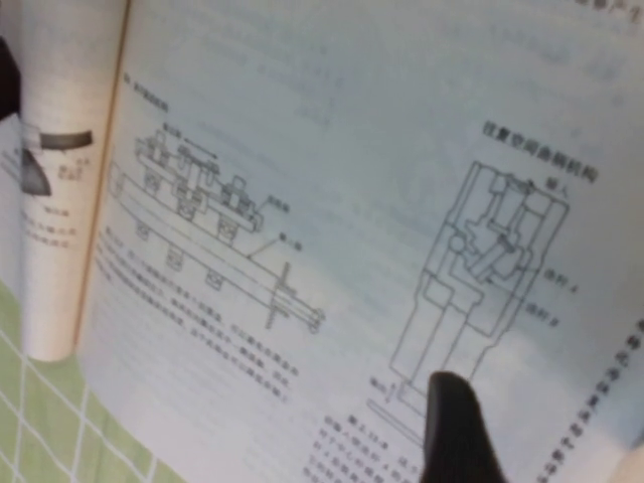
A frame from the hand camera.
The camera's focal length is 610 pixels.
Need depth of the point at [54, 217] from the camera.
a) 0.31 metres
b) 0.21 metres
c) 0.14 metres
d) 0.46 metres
b
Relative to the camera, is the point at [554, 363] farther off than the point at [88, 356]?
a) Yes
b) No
b
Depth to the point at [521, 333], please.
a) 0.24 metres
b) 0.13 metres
b
